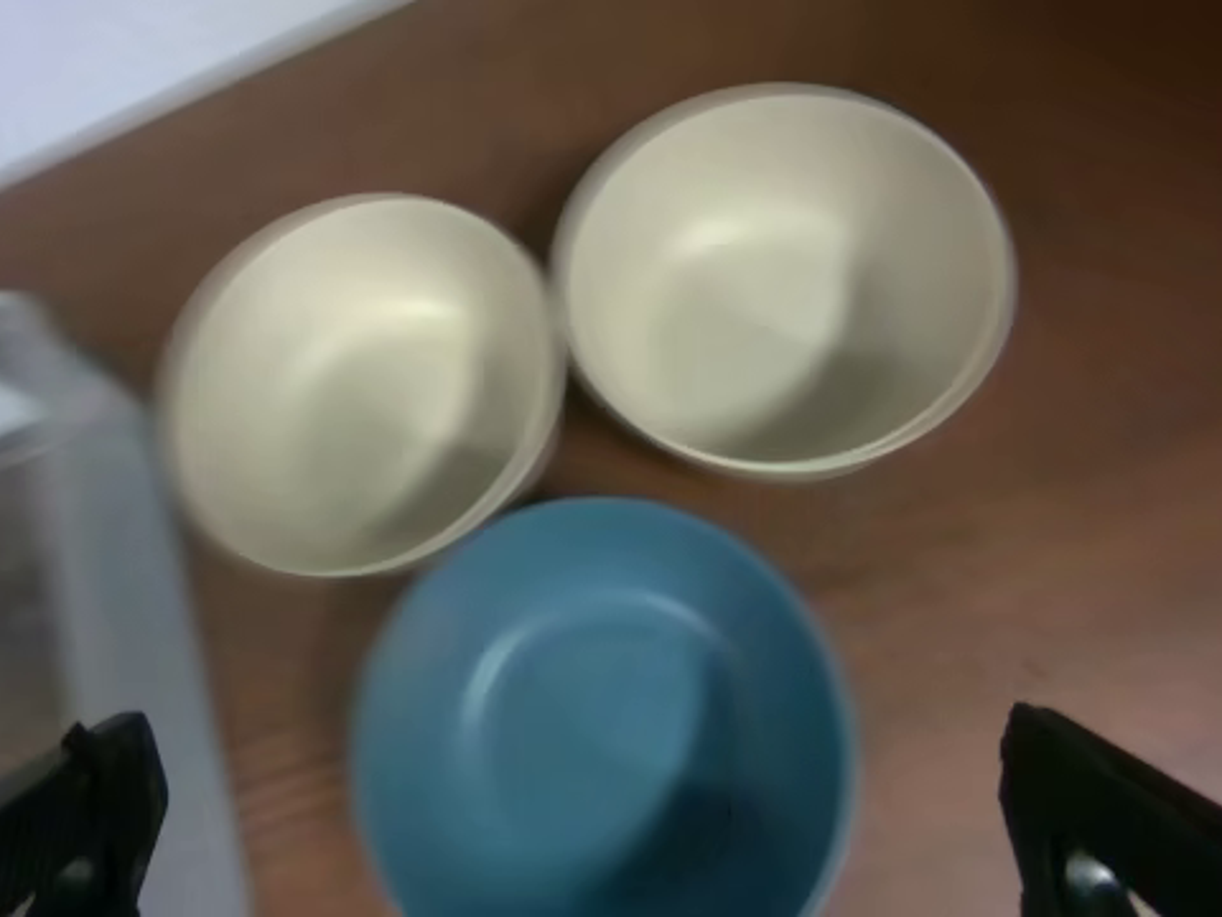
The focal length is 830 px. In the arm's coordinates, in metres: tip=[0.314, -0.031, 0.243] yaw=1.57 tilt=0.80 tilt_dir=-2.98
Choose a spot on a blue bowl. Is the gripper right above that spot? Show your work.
Blue bowl: pixel (602, 727)
Where the gripper would land: (666, 763)
Error right in the image ≈ -0.025 m
Error up in the image ≈ 0.013 m
Image right, in the arm's axes = (cos(yaw), sin(yaw)) = (cos(1.57), sin(1.57)) = (0.001, 1.000)
Image up, in the arm's axes = (-sin(yaw), cos(yaw)) = (-1.000, 0.001)
Move = error right × image right + error up × image up = -0.025 × (0.001, 1.000) + 0.013 × (-1.000, 0.001) = (-0.013, -0.025) m
Goal = tip + move = (0.314, -0.031) + (-0.013, -0.025) = (0.301, -0.056) m
Distance to move = √((-0.013)² + (-0.025)²) = 0.028 m
Lined up (within 0.02 m)? 0.028 ≥ 0.02, so no
